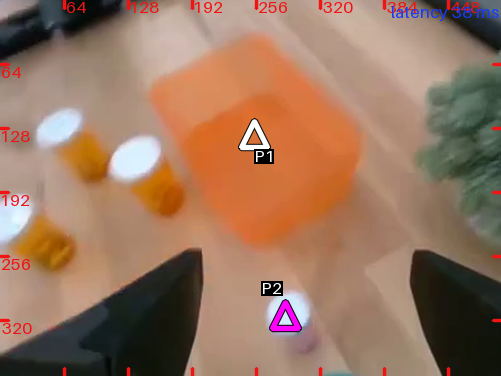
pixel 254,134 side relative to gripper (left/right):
Left
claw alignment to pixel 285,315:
Left 0.003m and down 0.102m
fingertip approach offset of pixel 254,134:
0.326m
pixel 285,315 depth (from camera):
0.255m
